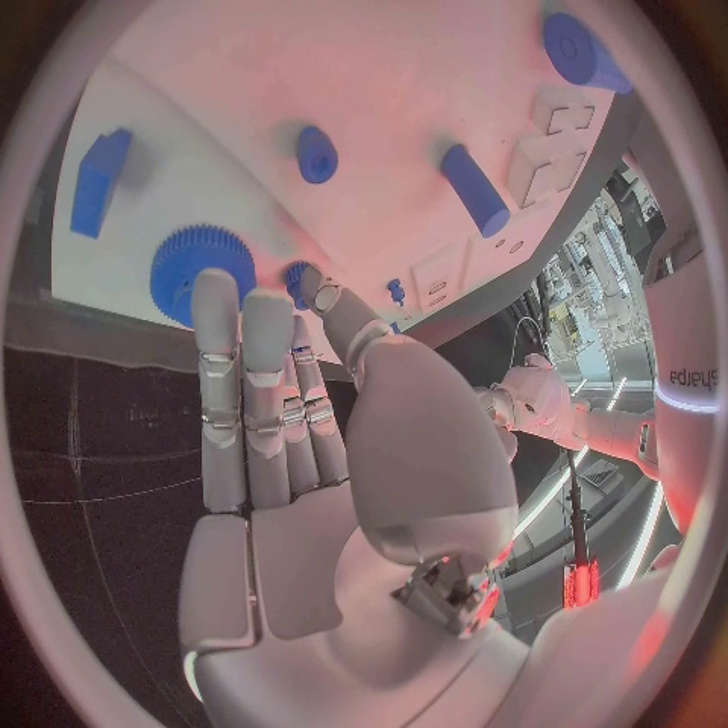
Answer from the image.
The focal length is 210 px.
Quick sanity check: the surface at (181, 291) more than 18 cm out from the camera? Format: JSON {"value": false}
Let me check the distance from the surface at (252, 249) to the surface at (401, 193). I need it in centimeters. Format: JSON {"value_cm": 8.6}
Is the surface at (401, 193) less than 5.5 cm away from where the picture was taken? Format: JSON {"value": false}
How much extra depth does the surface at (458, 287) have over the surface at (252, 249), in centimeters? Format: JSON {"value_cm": 16.2}
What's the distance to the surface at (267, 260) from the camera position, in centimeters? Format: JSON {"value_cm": 11.4}
